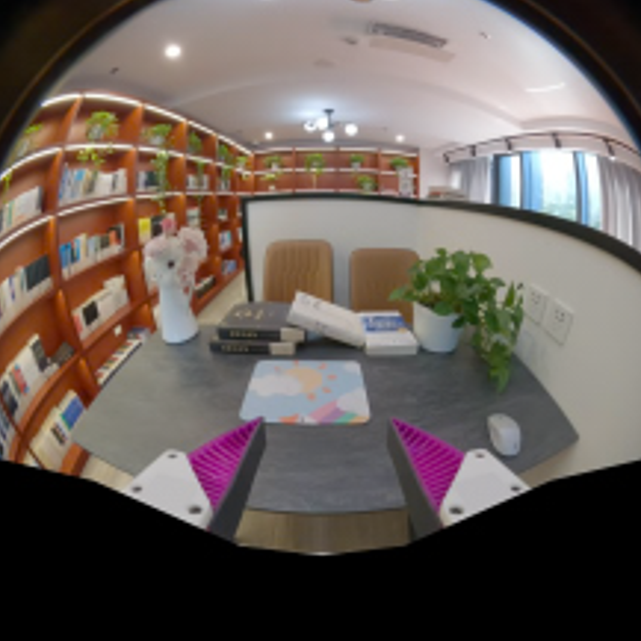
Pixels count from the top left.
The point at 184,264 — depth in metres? 0.606
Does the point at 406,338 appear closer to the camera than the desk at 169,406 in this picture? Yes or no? no
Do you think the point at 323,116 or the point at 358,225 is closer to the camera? point at 358,225
